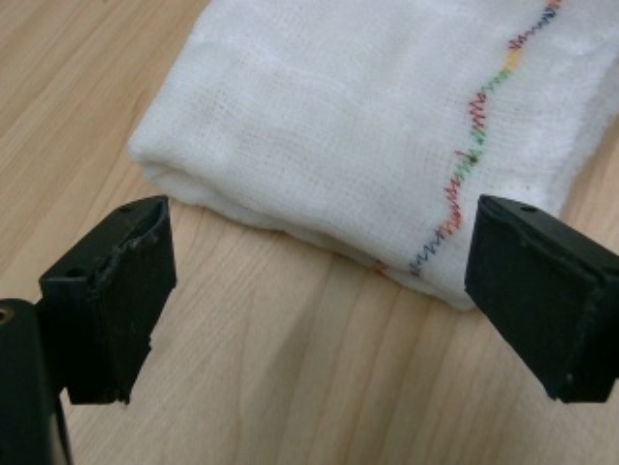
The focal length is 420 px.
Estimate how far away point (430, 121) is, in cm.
12.6
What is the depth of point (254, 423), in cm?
12.6
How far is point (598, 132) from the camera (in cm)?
12.6
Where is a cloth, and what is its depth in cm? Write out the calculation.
Pixel: (347, 113)
Edges: (132, 154), (589, 154)
Size in the image = 589 - 132 = 457 px
Physical size ≈ 14.7 cm
Depth = focal length × physical size / size in the image = 420 × 14.7 / 457 = 13.5 cm
